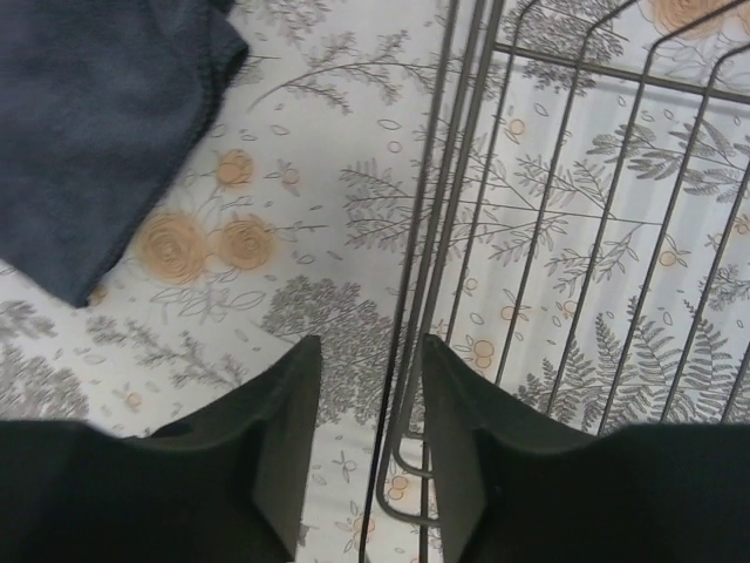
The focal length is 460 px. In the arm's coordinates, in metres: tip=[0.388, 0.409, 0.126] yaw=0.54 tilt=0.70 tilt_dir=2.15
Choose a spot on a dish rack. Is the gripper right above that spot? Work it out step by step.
Dish rack: pixel (428, 245)
Going straight down, the gripper lands at: (381, 289)
Error right in the image ~ 0.025 m
Error up in the image ~ 0.024 m
Image right, in the arm's axes = (cos(yaw), sin(yaw)) = (cos(0.54), sin(0.54)) = (0.858, 0.514)
Image up, in the arm's axes = (-sin(yaw), cos(yaw)) = (-0.514, 0.858)
Move = error right * image right + error up * image up = 0.025 * (0.858, 0.514) + 0.024 * (-0.514, 0.858) = (0.009, 0.033) m
Goal = tip + move = (0.388, 0.409) + (0.009, 0.033) = (0.397, 0.442) m
Distance to move = sqrt(0.009**2 + 0.033**2) = 0.034 m
Lined up (within 0.02 m)? 0.034 >= 0.02, so no
